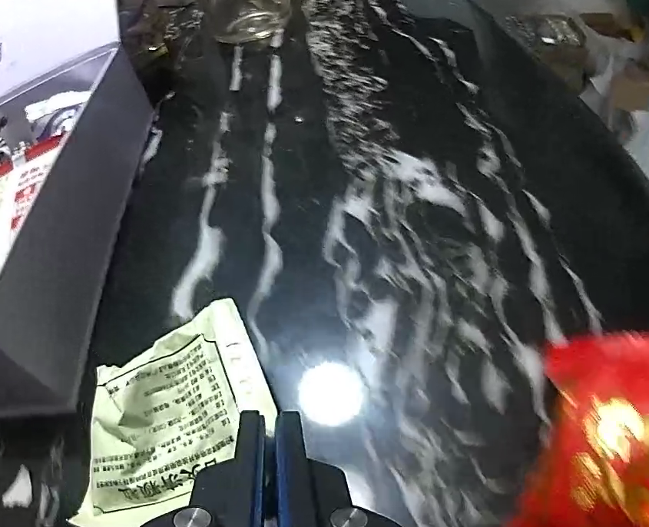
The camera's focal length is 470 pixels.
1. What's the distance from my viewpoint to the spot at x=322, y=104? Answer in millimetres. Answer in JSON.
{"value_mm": 264}
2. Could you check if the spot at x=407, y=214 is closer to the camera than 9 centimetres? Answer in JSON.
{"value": false}
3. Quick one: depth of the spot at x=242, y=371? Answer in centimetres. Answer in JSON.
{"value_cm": 14.9}
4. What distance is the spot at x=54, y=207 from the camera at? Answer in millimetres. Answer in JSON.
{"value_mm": 172}
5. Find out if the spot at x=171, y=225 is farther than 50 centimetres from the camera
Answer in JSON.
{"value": false}
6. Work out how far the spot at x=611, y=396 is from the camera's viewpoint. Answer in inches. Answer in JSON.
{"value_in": 3.9}
